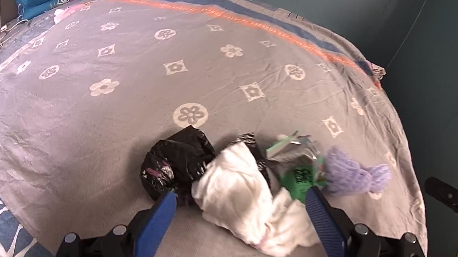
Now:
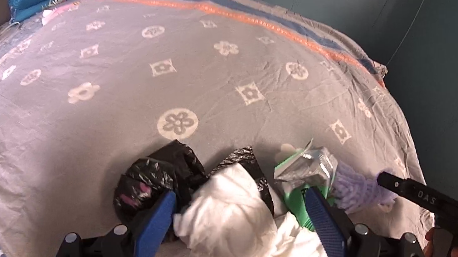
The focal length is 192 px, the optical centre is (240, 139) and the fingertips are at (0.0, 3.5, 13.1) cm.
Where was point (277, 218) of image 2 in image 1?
[274, 192]
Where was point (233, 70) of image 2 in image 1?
[237, 70]
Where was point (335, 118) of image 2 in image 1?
[329, 114]
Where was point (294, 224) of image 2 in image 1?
[287, 197]
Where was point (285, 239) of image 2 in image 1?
[279, 208]
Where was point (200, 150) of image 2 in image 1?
[210, 136]
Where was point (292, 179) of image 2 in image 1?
[283, 160]
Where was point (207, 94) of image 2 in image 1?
[215, 91]
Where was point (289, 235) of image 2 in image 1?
[283, 205]
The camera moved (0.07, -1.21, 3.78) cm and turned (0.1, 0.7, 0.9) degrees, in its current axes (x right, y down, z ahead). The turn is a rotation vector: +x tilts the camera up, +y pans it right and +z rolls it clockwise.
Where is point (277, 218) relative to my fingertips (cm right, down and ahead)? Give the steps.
In image 1: (274, 192)
Lens distortion: too large to triangulate
Estimated depth ≈ 14.3 cm
Right of the camera ≈ 3.0 cm
Down from the camera ≈ 6.3 cm
Offset = (right, down, depth) - fingertips = (3.0, 6.3, 14.3) - (0.0, 3.5, 13.1) = (3.0, 2.8, 1.2) cm
Would closing now pinch that exact spot? no
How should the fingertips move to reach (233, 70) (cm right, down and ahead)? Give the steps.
In image 1: (237, 70)
Lens distortion: small
Without the rotation = (237, 70) rotated by (-0.1, -0.7, -0.9) degrees = (234, 70)
Disparity in x = 234 - 233 = 1 px, too small to triangulate
Estimated depth ≈ 28.0 cm
Right of the camera ≈ -1.1 cm
Down from the camera ≈ -10.7 cm
Offset = (right, down, depth) - fingertips = (-1.1, -10.7, 28.0) - (0.0, 3.5, 13.1) = (-1.1, -14.2, 14.9) cm
Would closing now pinch that exact spot? no
